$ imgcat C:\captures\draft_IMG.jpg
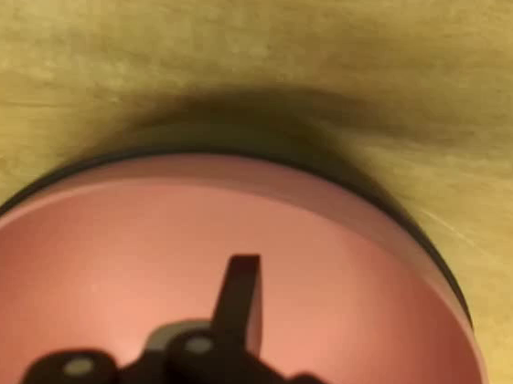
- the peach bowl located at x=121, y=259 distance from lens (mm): 264
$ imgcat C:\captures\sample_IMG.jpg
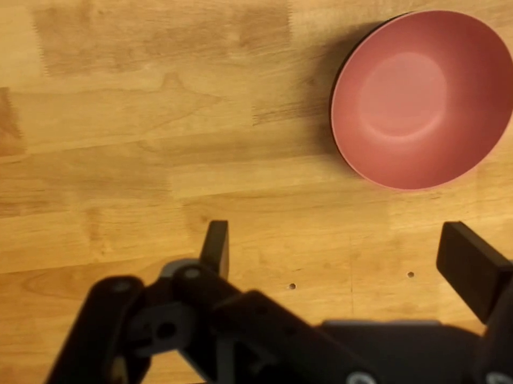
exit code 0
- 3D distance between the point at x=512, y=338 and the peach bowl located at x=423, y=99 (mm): 400
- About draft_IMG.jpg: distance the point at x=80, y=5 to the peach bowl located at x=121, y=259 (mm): 95
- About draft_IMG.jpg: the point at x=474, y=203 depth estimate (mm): 259
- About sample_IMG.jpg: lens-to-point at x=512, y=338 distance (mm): 81
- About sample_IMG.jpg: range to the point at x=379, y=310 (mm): 545
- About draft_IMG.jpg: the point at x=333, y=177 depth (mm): 219
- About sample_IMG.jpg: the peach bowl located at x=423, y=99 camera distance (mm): 433
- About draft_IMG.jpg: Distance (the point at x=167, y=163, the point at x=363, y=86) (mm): 79
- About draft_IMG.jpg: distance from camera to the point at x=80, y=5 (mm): 230
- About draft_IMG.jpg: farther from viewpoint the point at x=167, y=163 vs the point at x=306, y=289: point at x=306, y=289
